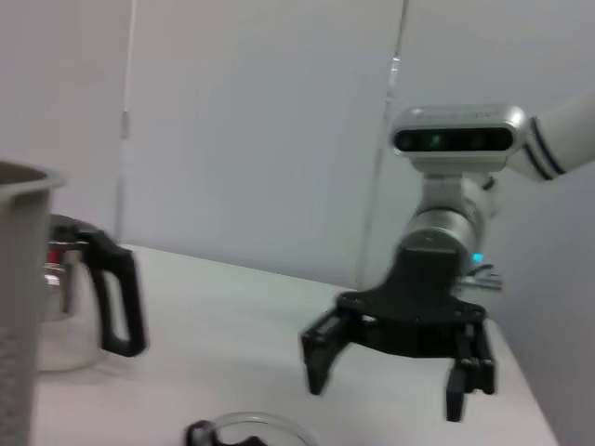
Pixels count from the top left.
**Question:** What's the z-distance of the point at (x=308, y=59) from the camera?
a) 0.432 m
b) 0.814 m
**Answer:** b

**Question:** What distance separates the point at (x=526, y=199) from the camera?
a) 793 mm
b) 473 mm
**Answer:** a

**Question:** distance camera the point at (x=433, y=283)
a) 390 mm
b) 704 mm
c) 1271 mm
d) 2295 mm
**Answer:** a

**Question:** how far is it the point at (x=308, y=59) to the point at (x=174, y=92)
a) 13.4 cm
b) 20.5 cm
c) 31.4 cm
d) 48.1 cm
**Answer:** b

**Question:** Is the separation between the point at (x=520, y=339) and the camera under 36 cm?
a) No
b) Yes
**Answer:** a

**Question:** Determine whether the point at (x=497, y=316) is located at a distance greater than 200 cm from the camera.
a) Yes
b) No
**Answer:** b

